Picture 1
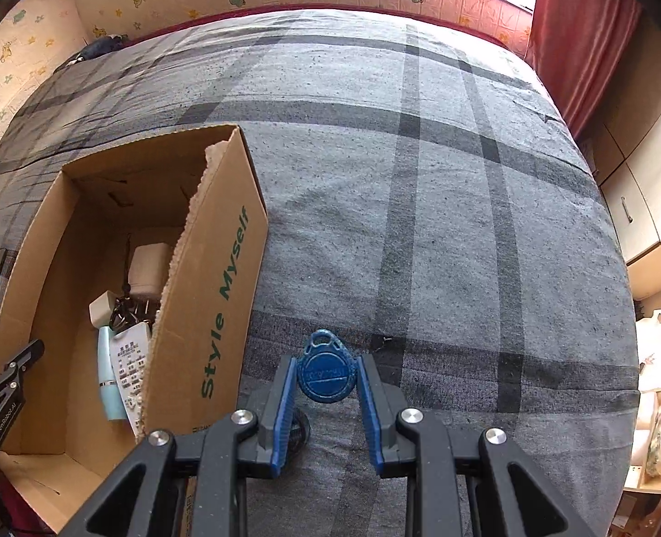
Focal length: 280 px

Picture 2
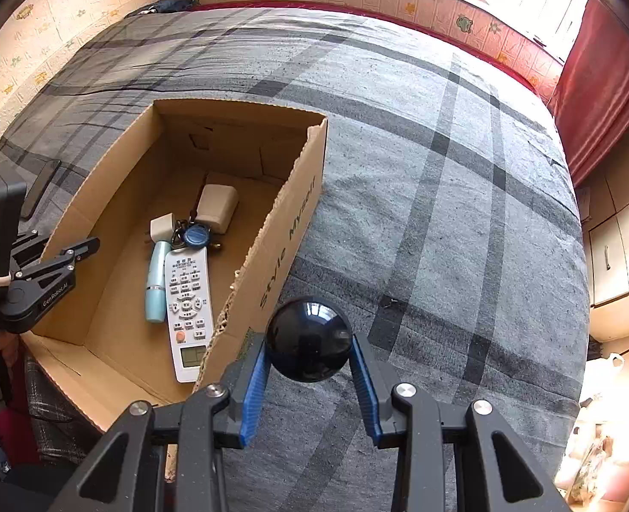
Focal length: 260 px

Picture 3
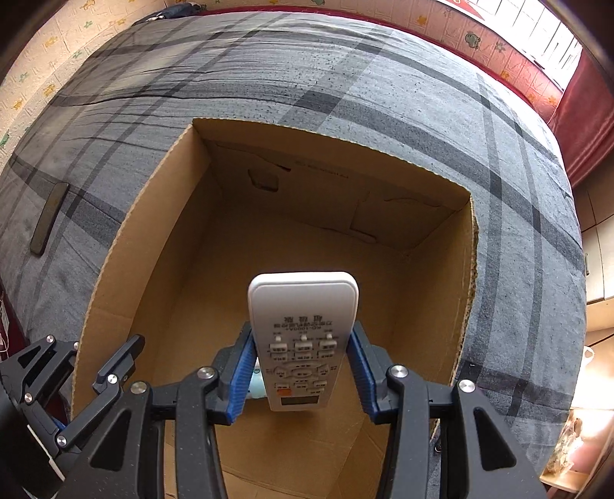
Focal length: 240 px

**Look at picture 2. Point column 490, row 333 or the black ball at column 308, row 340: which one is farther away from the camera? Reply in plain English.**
It's point column 490, row 333.

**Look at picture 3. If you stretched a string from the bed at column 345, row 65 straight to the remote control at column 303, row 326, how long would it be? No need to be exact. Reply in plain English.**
49cm or so.

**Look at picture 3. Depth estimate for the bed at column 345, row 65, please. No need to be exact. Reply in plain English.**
About 33cm from the camera.

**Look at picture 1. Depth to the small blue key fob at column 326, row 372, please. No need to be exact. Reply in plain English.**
That's 11cm.

